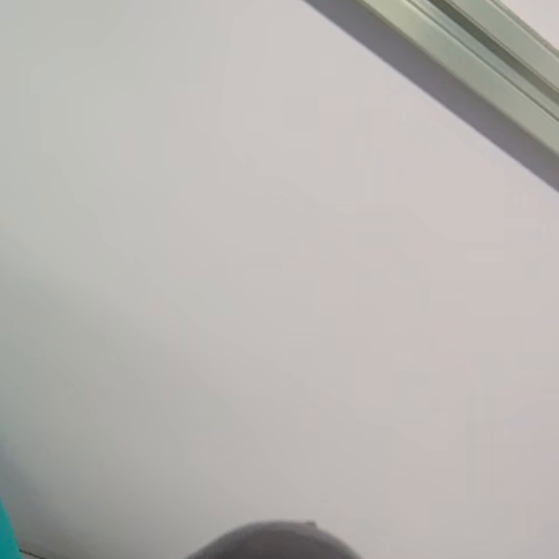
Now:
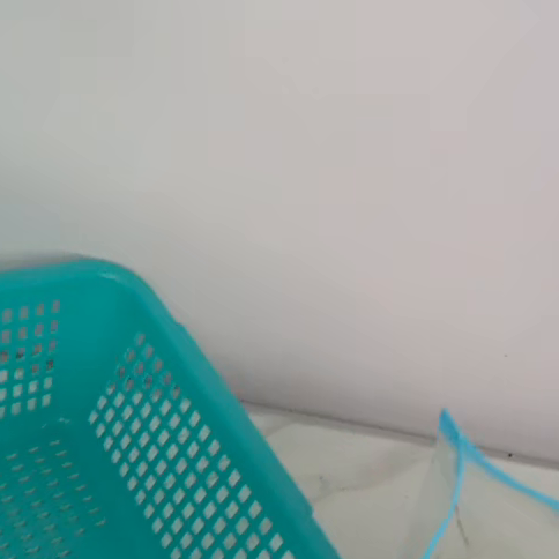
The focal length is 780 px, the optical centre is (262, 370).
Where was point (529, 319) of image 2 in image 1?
[415, 538]
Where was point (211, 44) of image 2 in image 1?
[88, 166]
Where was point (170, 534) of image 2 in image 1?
out of view
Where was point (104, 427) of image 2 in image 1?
out of view
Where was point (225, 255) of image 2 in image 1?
[75, 403]
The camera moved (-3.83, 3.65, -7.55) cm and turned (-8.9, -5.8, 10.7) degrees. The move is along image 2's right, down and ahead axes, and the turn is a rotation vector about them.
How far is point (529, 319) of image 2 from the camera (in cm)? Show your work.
In image 1: (415, 538)
Lens distortion: small, but non-square pixels can throw off triangulation
Estimated depth: about 61.1 cm
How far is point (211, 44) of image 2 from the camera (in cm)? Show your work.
In image 1: (88, 166)
Lens distortion: small, but non-square pixels can throw off triangulation
Estimated depth: about 43.8 cm
